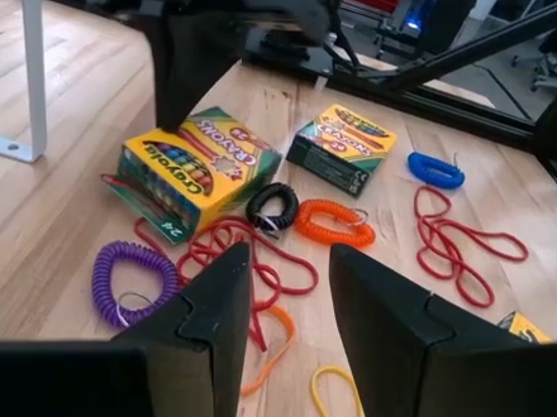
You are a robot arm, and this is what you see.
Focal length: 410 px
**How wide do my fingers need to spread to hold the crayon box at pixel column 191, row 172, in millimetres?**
~78 mm.

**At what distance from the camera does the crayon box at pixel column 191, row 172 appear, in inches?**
~10.5 in.

